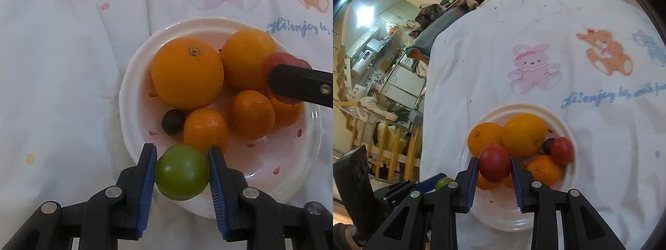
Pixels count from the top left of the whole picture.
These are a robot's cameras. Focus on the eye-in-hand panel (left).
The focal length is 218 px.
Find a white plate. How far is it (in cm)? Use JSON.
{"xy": [303, 152], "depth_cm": 18.3}
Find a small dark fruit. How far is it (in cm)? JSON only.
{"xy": [173, 121], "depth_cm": 17.8}
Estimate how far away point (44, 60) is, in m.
0.18
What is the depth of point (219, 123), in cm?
16.3
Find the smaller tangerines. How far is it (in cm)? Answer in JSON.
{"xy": [252, 114], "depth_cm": 17.1}
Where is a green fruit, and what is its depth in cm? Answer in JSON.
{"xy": [182, 172], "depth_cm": 10.4}
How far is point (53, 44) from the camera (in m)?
0.19
